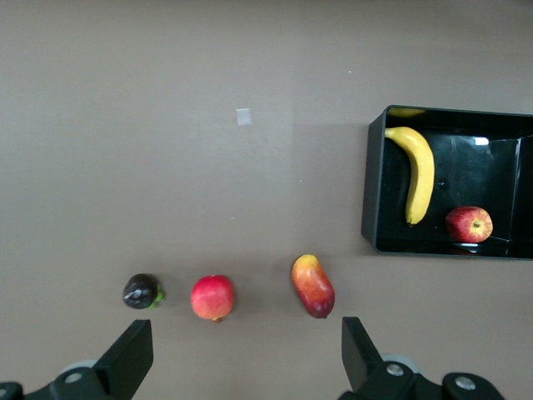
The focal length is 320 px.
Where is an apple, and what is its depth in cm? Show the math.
Pixel: (469, 222)
Opposite edges: (468, 206), (468, 242)
Apparent size = 242 - 206 = 36 px
Physical size: about 6.6 cm
Depth = focal length * physical size / apparent size = 320 * 6.6 / 36 = 58.7 cm
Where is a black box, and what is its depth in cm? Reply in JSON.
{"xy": [481, 149], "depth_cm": 62.2}
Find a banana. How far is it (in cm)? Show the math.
Pixel: (413, 143)
Opposite edges: (404, 126), (426, 213)
Apparent size = sqrt((426 - 404)^2 + (213 - 126)^2) = 90 px
Physical size: about 16.4 cm
Depth = focal length * physical size / apparent size = 320 * 16.4 / 90 = 58.3 cm
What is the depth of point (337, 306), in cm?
63.6
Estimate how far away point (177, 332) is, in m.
0.629
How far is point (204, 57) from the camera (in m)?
0.587
